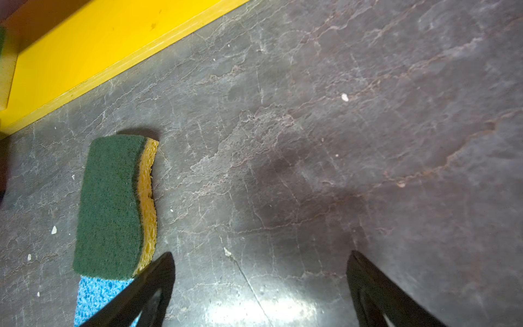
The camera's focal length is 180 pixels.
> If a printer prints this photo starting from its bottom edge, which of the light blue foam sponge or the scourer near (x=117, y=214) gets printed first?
the light blue foam sponge
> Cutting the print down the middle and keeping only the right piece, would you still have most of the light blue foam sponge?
no
